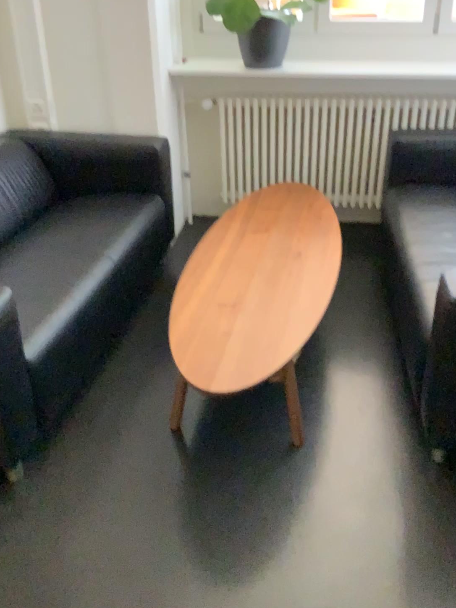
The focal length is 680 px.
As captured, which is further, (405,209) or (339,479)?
(405,209)

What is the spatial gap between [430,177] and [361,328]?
2.86 ft

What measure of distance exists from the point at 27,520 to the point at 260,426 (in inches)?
31.9

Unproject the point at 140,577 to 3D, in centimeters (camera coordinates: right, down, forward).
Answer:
(-23, 74, 184)

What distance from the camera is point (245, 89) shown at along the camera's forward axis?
145 inches

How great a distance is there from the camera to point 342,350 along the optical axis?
2.76 meters

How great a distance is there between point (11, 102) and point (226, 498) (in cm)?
240

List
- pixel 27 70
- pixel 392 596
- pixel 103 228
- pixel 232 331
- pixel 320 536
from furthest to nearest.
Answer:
pixel 27 70
pixel 103 228
pixel 232 331
pixel 320 536
pixel 392 596

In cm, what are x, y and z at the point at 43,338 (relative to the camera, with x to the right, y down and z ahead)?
(-58, 11, 215)

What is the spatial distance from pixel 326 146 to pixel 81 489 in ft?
7.74

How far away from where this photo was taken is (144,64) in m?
3.34

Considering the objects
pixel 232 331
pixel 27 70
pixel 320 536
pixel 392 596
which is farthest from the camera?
pixel 27 70

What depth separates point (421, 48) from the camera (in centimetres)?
352

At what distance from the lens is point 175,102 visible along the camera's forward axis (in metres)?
3.59

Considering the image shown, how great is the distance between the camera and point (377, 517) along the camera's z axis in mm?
2007

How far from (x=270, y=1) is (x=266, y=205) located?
3.64ft

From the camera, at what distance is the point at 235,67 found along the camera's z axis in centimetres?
360

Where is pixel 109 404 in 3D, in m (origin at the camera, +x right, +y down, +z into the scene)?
(-0.44, 0.37, 2.54)

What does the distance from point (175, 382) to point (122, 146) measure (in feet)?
4.32

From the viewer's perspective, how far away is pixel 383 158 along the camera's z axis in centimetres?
347

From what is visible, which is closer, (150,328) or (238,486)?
(238,486)

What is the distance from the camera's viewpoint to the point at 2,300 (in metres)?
1.96
